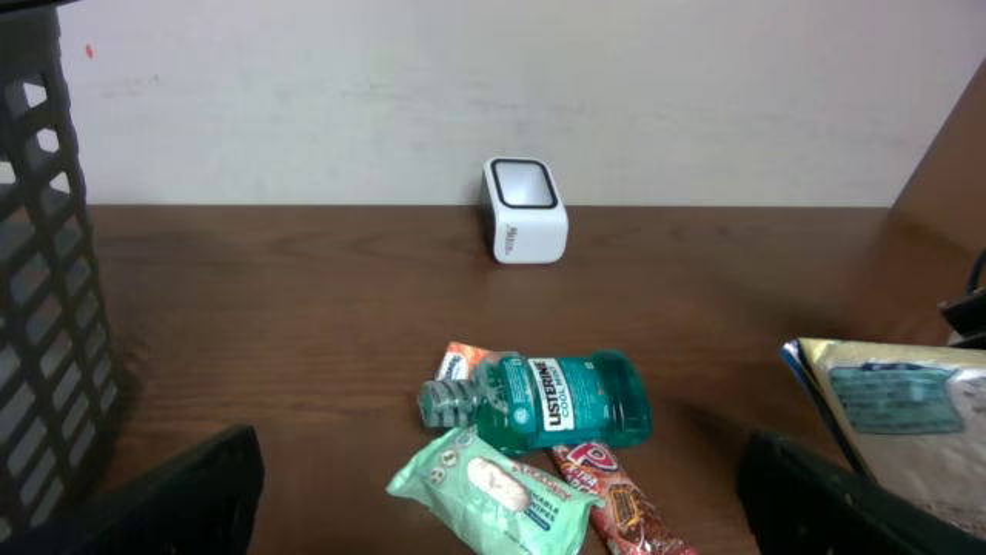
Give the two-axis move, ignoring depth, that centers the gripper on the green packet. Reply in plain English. 0.8cm to the right and 19.2cm down, then it's aligned.
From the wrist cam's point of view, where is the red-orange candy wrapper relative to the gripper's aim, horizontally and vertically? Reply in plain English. Just 8.7cm to the right and 21.7cm down.
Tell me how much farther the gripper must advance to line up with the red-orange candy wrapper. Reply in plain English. That'd be 15.3cm.
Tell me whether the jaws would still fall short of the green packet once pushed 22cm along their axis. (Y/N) N
